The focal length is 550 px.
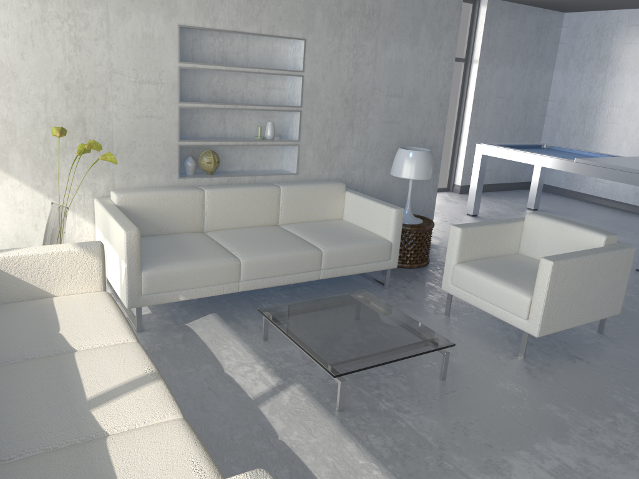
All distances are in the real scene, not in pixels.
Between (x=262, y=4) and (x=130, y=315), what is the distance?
87.2 inches

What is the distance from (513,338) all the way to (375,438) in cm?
140

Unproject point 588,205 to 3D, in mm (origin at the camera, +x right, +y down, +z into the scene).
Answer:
(3628, -459, 7473)

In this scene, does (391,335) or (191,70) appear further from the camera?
(191,70)

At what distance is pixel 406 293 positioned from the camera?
12.8 ft

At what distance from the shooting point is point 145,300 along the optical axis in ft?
9.89

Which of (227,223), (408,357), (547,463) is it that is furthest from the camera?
(227,223)

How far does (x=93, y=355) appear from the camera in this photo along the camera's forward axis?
2.06m

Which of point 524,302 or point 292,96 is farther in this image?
point 292,96

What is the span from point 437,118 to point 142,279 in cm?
302

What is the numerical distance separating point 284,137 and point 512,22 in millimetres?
4497

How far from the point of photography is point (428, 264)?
4560 mm

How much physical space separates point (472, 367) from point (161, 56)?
104 inches

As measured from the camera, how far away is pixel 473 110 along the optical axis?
24.0 feet

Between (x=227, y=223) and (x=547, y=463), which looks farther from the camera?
(x=227, y=223)

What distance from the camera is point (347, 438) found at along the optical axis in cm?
230

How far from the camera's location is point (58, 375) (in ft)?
6.26

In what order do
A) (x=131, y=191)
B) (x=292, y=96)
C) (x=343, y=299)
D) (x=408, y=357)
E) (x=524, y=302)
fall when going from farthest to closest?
(x=292, y=96) → (x=131, y=191) → (x=343, y=299) → (x=524, y=302) → (x=408, y=357)

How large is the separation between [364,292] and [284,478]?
1.48m

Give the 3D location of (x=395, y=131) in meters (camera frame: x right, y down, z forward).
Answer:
(0.64, -0.91, 4.64)

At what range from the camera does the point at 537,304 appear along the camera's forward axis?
297cm

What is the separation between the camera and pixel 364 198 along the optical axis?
408cm

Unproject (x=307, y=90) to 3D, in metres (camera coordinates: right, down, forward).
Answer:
(-0.09, -1.11, 4.11)
